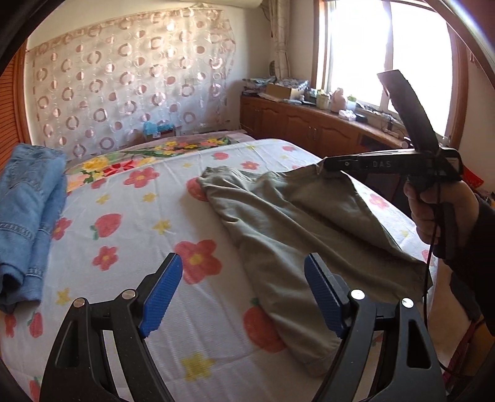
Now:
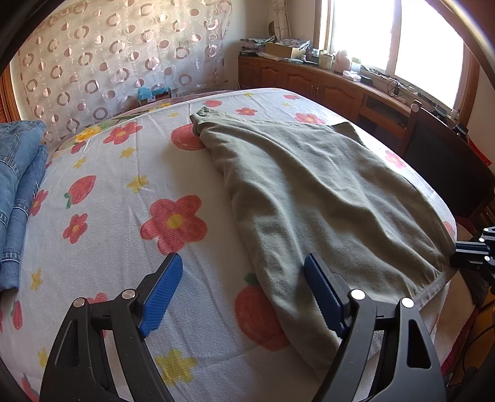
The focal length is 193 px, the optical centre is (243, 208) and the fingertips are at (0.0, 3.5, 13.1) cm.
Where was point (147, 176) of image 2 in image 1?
[169, 221]
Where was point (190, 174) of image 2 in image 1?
[206, 223]
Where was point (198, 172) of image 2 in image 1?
[212, 221]
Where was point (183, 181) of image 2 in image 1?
[201, 228]
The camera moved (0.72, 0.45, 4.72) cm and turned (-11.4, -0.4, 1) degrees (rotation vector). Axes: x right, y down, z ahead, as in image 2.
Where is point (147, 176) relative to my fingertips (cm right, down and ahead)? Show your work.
In image 1: (169, 221)
Lens distortion: too large to triangulate
Estimated depth ≈ 16.8 cm
Right of the camera ≈ -9.2 cm
Down from the camera ≈ -3.1 cm
From the fingertips = (right, down, depth) - fingertips = (-9.2, -3.1, 16.8) - (0.0, 3.5, 13.1) = (-9.2, -6.6, 3.7) cm
Is that point where the fingertips would close? no
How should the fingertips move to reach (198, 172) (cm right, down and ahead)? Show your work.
In image 1: (212, 221)
Lens distortion: too large to triangulate
Estimated depth ≈ 17.1 cm
Right of the camera ≈ -4.1 cm
Down from the camera ≈ -3.3 cm
From the fingertips = (right, down, depth) - fingertips = (-4.1, -3.3, 17.1) - (0.0, 3.5, 13.1) = (-4.1, -6.8, 4.0) cm
Is that point where the fingertips would close? no
